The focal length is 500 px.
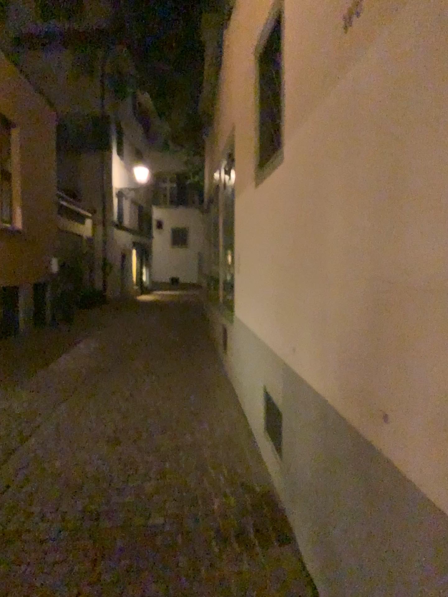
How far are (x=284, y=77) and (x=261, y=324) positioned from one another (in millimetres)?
1743

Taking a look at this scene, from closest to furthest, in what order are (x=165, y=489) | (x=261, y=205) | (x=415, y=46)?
1. (x=415, y=46)
2. (x=165, y=489)
3. (x=261, y=205)

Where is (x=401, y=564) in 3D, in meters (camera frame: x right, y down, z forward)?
(0.49, 0.75, 1.39)

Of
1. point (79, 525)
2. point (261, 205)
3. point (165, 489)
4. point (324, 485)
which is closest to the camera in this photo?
point (324, 485)

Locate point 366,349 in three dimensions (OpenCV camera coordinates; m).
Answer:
(0.48, 0.19, 1.69)

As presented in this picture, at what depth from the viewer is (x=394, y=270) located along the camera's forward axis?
1459 millimetres

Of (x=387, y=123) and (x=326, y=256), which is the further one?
(x=326, y=256)

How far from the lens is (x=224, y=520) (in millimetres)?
2887

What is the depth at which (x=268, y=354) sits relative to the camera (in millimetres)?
3496

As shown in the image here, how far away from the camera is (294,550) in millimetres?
2582

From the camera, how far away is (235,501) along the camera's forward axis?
3.10 metres

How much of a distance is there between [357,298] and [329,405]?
554mm

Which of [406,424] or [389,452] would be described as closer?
[406,424]

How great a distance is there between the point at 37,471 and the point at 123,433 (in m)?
0.90

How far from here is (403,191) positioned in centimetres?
139

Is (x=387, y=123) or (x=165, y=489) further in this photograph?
(x=165, y=489)

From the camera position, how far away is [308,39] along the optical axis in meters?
2.40

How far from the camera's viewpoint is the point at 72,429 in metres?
4.53

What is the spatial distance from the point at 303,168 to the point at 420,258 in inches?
53.7

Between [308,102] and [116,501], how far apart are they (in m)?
2.57

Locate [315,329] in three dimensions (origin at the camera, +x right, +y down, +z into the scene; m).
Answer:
(0.43, 0.17, 2.34)

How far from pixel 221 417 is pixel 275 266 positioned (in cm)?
211

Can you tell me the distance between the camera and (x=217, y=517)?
2916 millimetres
